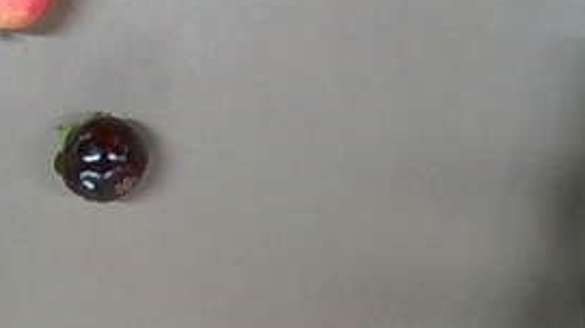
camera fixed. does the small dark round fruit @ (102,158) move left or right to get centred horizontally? right
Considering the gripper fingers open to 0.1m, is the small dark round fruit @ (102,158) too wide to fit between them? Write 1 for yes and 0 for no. 0
